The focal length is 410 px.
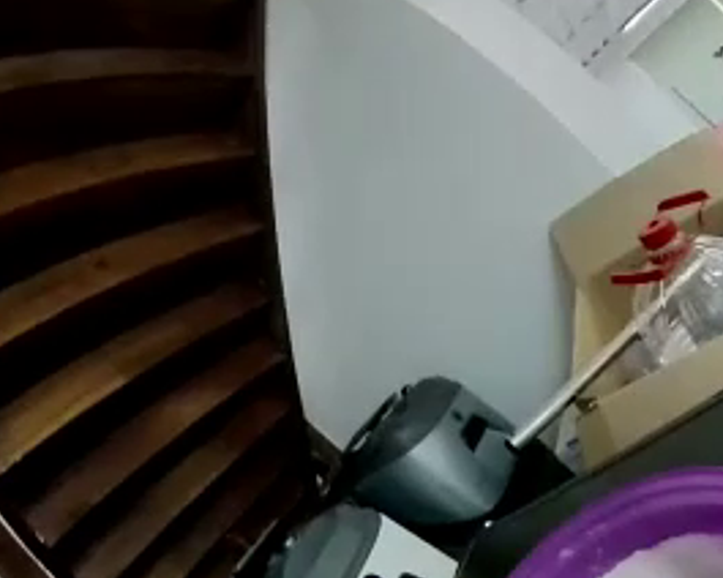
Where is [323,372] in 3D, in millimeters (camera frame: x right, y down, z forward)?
(-181, 369, 1898)

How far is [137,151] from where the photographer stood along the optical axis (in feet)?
4.197

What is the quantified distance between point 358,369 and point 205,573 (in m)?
1.165

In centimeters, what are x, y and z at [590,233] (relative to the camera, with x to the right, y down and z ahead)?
(64.5, -19.6, 112.3)

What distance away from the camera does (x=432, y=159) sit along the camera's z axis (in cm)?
141.5

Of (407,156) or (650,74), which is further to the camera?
(650,74)

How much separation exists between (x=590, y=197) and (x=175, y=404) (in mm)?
1544

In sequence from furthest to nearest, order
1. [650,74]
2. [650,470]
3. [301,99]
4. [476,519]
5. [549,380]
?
1. [650,74]
2. [301,99]
3. [549,380]
4. [476,519]
5. [650,470]

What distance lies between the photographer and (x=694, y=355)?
50.0cm

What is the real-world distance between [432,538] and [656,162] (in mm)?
1298

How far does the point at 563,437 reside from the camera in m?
0.987

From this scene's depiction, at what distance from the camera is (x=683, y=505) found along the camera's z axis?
0.364 feet

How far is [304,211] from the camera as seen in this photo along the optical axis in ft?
5.516

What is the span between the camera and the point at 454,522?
1.027 m

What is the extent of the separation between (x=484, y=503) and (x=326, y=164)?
4.194 feet

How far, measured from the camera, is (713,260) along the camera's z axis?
1.719ft

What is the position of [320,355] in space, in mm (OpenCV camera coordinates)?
(-187, 289, 1872)

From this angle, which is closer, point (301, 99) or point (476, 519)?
point (476, 519)

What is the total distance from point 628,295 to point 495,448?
614 mm

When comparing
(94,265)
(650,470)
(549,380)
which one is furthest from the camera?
(549,380)

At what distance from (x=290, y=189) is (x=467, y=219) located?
68.8 centimetres

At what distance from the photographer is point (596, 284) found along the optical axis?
1067mm

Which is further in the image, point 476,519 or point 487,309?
point 487,309
